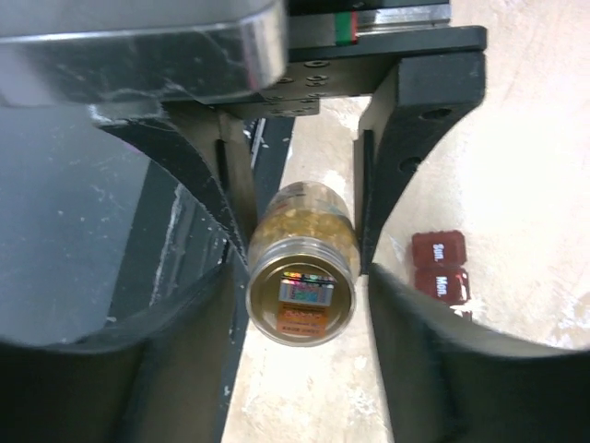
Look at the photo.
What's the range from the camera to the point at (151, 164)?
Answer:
About 386 millimetres.
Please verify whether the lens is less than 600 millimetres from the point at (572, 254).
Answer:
Yes.
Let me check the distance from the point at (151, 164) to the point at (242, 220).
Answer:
About 268 millimetres.
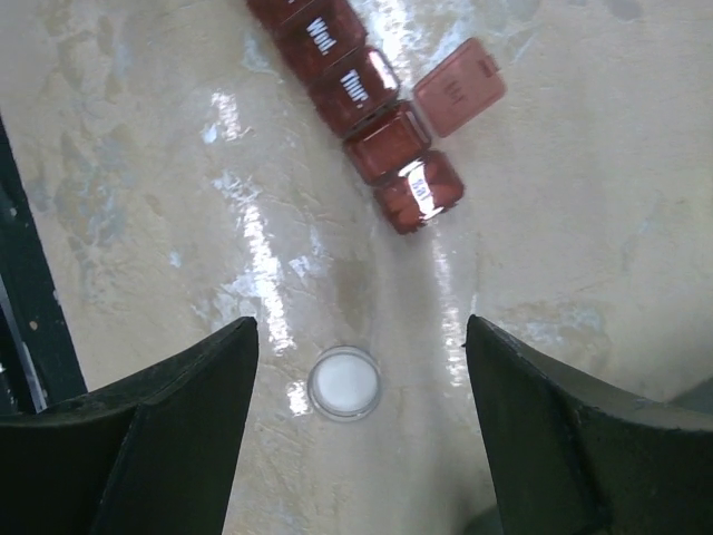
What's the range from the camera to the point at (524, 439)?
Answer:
About 95 millimetres.
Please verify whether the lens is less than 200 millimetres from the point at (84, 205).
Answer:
No.
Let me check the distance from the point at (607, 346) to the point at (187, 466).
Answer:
About 228 millimetres.
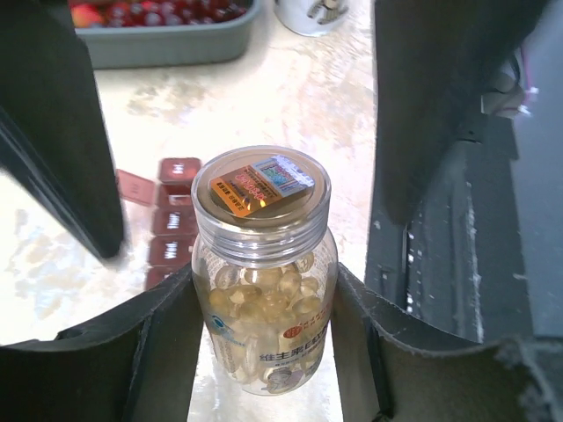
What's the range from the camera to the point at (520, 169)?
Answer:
About 384 millimetres.
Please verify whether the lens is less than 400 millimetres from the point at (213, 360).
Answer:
Yes.
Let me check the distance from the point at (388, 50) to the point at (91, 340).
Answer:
About 101 millimetres.
